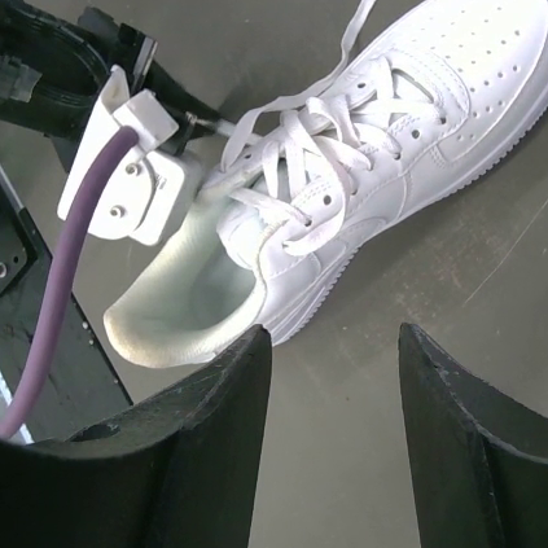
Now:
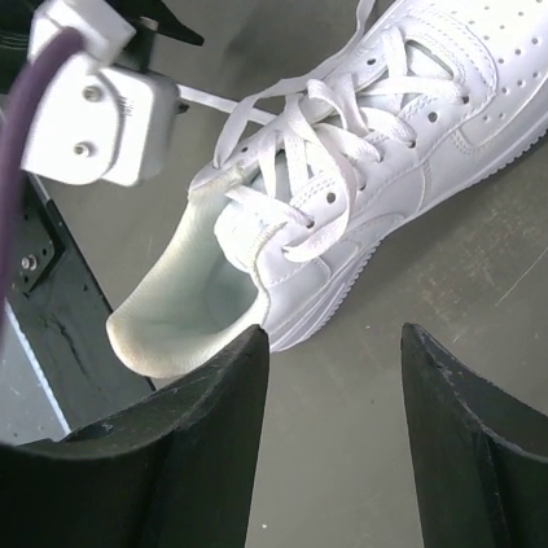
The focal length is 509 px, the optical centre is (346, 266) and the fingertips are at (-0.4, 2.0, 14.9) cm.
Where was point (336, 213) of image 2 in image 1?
[331, 213]
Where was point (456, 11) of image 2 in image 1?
[435, 46]
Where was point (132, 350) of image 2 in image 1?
[130, 341]
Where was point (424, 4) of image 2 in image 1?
[406, 39]
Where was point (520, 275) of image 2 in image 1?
[483, 278]
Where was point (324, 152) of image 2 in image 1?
[323, 159]
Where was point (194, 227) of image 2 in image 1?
[194, 227]
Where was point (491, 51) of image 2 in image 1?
[465, 81]
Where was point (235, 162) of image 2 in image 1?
[240, 166]
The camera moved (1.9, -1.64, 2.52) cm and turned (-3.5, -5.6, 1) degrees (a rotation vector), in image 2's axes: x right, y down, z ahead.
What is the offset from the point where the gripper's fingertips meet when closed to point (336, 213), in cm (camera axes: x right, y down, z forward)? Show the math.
Same point in image 1: (331, 213)
Lens distortion: small
Without the rotation = (331, 213) rotated by (3.5, 5.6, -1) degrees = (380, 181)
Disparity in x = 380 - 336 = 44 px
Pixels from centre = 380 - 346 = 34 px
Depth = (focal length * move right - pixels from centre * move ahead) / disparity = (509 * 1.9 - 34 * 2.52) / 44 = (967.1 - 85.68) / 44 = 881.42 / 44 = 20.0 cm
Right of the camera = (x - centre x) * depth / focal length = (336 - 346) * 20.0 / 509 = -0.4 cm
Down from the camera = (y - centre y) * depth / focal length = (213 - 266) * 20.0 / 509 = -2.1 cm
Offset = (right, down, depth) - fingertips = (-0.4, -2.1, 20.0) - (-0.4, 2.0, 14.9) = (0.0, -4.1, 5.1) cm
Between the fingers? no
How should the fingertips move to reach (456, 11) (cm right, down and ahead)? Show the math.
Same point in image 1: (435, 46)
Lens distortion: small
Without the rotation = (435, 46) rotated by (3.5, 5.6, -1) degrees = (486, 0)
Disparity in x = 486 - 456 = 30 px
Pixels from centre = 486 - 346 = 140 px
Depth = (focal length * move right - pixels from centre * move ahead) / disparity = (509 * 1.9 - 140 * 2.52) / 30 = (967.1 - 352.8) / 30 = 614.3 / 30 = 20.5 cm
Right of the camera = (x - centre x) * depth / focal length = (456 - 346) * 20.5 / 509 = 4.4 cm
Down from the camera = (y - centre y) * depth / focal length = (11 - 266) * 20.5 / 509 = -10.3 cm
Offset = (right, down, depth) - fingertips = (4.4, -10.3, 20.5) - (-0.4, 2.0, 14.9) = (4.8, -12.3, 5.6) cm
Between the fingers? no
